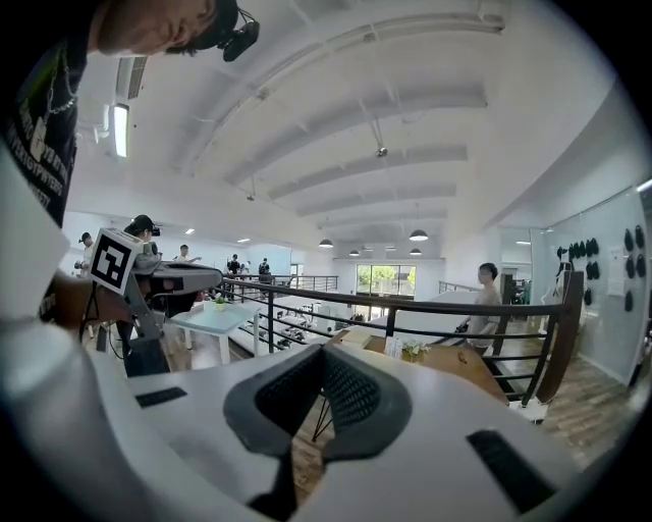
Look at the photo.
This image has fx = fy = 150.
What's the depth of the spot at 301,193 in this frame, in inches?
The depth is 184.1 inches.
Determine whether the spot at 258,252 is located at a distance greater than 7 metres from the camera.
No
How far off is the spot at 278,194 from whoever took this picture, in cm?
Looks like 460.7 centimetres.
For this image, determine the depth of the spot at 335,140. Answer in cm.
Maybe 252.9 centimetres.
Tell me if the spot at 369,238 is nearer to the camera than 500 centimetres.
No
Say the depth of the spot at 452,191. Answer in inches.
Close to 134.9 inches.
